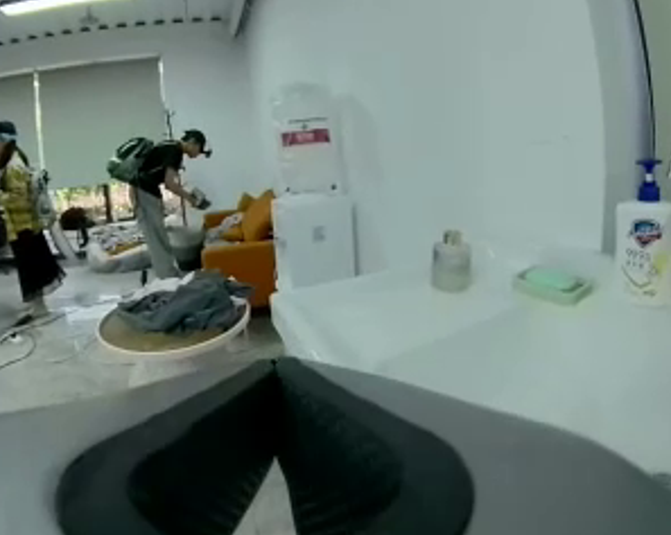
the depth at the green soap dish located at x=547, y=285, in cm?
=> 54.5 cm
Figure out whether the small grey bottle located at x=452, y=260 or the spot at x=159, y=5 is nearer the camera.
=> The small grey bottle located at x=452, y=260
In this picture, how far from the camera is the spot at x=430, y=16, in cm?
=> 75.6 cm
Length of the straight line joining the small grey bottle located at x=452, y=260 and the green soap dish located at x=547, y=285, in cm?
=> 16.4 cm
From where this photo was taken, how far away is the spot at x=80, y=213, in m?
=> 3.508 m
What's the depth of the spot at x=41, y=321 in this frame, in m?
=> 2.033 m
